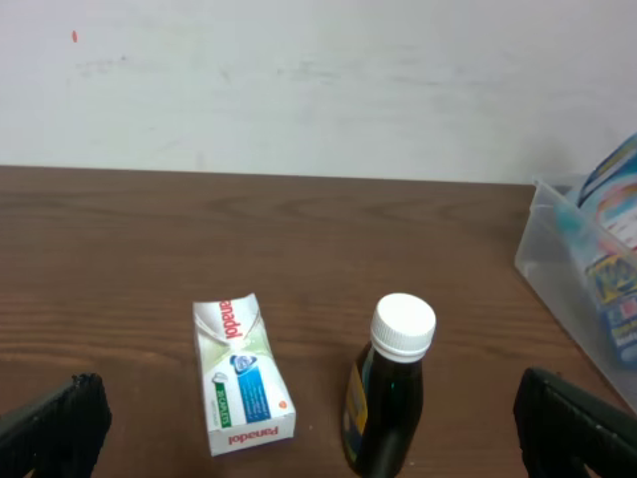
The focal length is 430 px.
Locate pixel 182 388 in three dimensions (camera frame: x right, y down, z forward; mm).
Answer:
(-94, 103, 293)

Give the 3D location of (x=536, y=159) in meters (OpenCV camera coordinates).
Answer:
(0.322, -0.117, 0.647)

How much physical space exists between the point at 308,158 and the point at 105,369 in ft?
1.29

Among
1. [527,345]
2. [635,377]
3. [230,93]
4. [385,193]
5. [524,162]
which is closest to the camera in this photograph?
[635,377]

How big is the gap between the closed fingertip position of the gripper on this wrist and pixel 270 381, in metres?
0.18

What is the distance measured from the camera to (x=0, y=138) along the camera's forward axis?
1.790ft

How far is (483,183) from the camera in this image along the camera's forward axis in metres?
0.66

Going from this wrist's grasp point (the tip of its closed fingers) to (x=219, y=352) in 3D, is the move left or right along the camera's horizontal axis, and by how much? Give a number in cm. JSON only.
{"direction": "left", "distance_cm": 6.1}

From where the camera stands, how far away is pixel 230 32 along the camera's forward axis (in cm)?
51.1

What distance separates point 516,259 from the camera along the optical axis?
0.46 metres

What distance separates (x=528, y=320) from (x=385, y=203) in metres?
0.24

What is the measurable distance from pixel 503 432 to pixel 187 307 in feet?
0.84

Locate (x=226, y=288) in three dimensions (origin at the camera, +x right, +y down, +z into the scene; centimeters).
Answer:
(-8.4, 4.5, 39.1)

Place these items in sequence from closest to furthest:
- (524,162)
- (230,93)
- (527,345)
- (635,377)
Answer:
1. (635,377)
2. (527,345)
3. (230,93)
4. (524,162)

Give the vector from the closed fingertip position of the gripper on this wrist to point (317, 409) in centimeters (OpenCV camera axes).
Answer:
(0.4, 8.1, 19.5)

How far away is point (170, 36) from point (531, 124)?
0.50 meters

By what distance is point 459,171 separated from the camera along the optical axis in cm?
64.4

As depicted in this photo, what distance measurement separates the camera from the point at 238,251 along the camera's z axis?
0.44m

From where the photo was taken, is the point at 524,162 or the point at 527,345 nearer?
the point at 527,345

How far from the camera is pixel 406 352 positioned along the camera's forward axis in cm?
20.4

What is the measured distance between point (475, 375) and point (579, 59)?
0.47 meters

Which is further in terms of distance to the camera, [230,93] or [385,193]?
[385,193]

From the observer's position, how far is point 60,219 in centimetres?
46.6

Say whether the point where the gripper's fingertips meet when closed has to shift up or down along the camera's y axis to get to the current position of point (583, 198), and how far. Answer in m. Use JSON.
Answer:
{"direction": "up", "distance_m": 0.072}

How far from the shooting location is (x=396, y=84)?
1.854ft

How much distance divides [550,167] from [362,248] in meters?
0.37

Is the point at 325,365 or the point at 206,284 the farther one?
the point at 206,284
